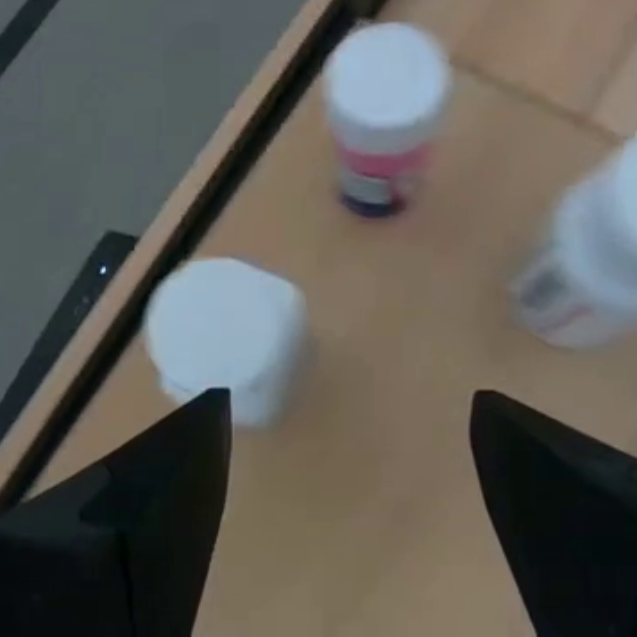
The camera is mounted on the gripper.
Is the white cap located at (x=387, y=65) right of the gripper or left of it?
Right.
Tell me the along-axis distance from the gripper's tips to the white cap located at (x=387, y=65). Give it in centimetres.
~9.9 centimetres.
